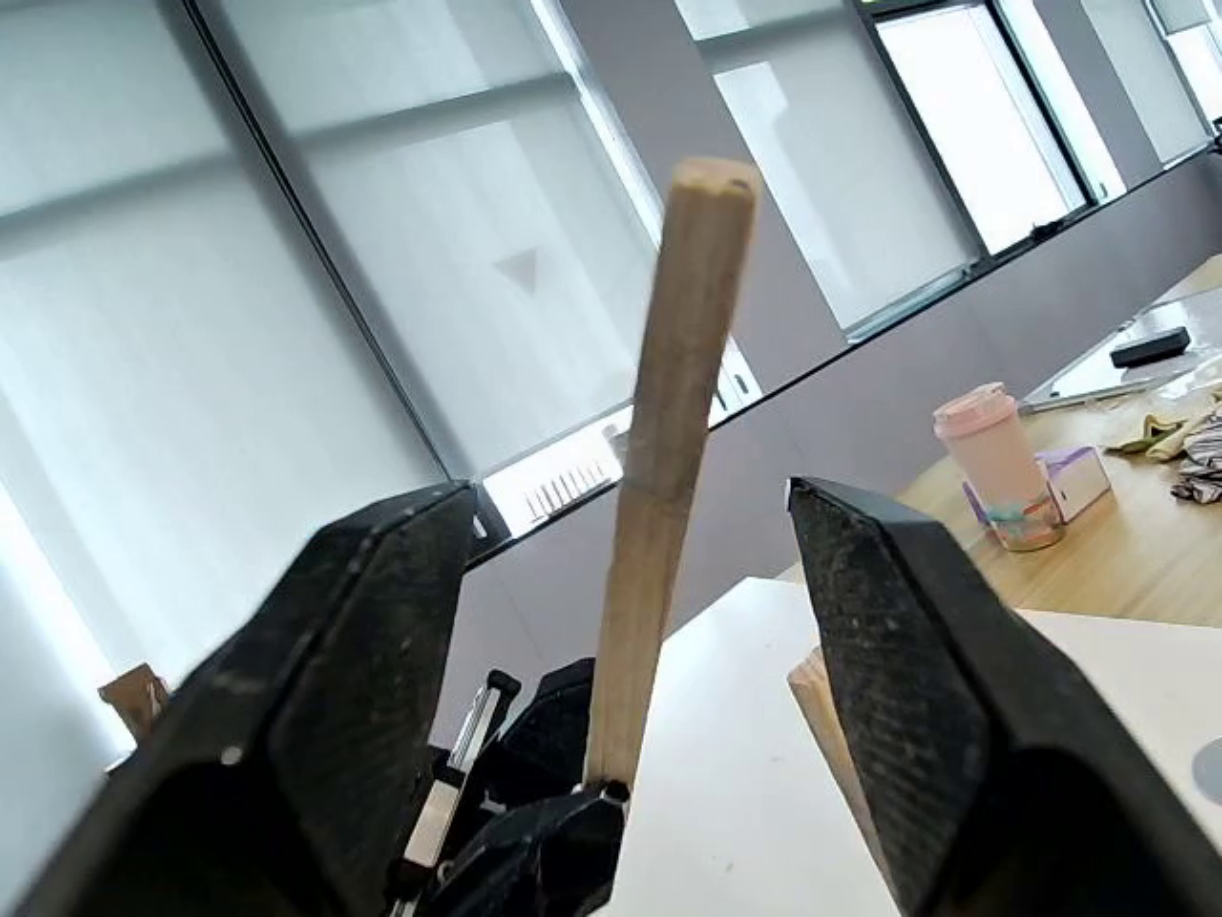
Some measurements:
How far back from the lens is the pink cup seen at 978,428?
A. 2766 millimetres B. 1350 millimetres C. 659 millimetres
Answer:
C
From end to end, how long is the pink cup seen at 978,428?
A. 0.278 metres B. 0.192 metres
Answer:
B
